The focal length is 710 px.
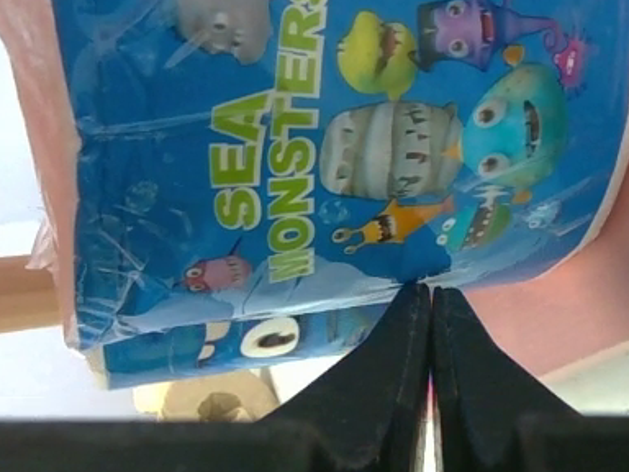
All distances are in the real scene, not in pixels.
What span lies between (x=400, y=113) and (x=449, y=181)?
0.052 ft

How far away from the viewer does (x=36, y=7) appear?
0.307 ft

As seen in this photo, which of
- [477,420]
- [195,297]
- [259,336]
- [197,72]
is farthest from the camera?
[259,336]

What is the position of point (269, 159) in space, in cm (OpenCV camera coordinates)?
(-0.6, -1.1, 10.9)

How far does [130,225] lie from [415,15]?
0.05 meters

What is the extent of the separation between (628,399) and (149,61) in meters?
0.15

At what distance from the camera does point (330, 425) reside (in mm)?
78

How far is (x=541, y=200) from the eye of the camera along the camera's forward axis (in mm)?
129

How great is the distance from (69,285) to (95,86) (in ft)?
0.11

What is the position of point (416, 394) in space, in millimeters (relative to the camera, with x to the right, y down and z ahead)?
(13, 19, 87)

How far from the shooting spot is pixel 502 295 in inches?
7.63

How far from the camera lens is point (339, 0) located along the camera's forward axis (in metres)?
0.10

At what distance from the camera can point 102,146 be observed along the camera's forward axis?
101 millimetres

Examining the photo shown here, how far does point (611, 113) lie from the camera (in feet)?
0.41

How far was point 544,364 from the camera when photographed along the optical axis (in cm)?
17.7

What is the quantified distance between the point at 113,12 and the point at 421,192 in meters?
0.05

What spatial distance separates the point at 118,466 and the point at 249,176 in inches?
3.03

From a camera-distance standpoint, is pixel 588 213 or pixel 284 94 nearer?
pixel 284 94

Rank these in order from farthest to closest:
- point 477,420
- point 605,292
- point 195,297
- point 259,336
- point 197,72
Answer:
1. point 259,336
2. point 605,292
3. point 195,297
4. point 197,72
5. point 477,420

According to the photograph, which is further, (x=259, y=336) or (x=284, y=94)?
(x=259, y=336)

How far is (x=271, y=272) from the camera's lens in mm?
121

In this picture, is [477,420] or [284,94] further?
[284,94]

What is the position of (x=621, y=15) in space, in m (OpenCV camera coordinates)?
(0.054, -0.039, 0.117)
